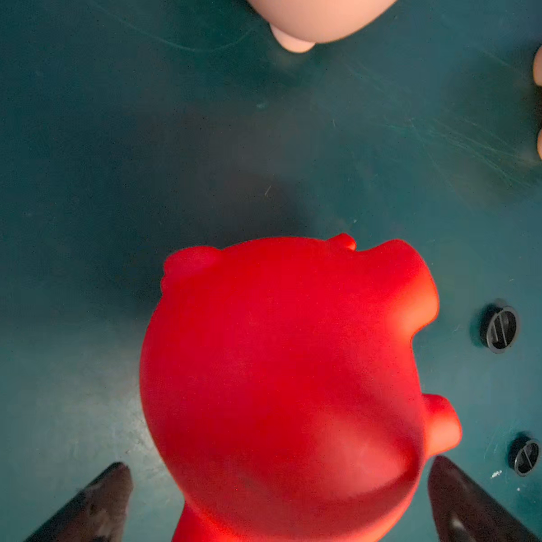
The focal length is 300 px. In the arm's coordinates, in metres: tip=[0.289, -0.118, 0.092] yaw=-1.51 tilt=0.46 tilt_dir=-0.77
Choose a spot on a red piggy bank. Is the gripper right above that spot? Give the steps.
Red piggy bank: at (297, 430)
Spot straight below the gripper: (227, 353)
Offset right in the image ~ -0.001 m
Offset up in the image ~ 0.018 m (measured parallel to the ground, though from here the point appears below the landing spot)
Image right, in the arm's axes = (cos(yaw), sin(yaw)) = (cos(-1.51), sin(-1.51)) = (0.061, -0.998)
Image up, in the arm's axes = (-sin(yaw), cos(yaw)) = (0.998, 0.061)
Move = offset right * image right + offset up * image up = -0.001 * (0.061, -0.998) + 0.018 * (0.998, 0.061) = (0.018, 0.002) m
Goal = tip + move = (0.289, -0.118) + (0.018, 0.002) = (0.307, -0.116) m
Length of the move = sqrt(0.018**2 + 0.002**2) = 0.018 m
Lined up (within 0.02 m)? 0.018 < 0.02, so yes
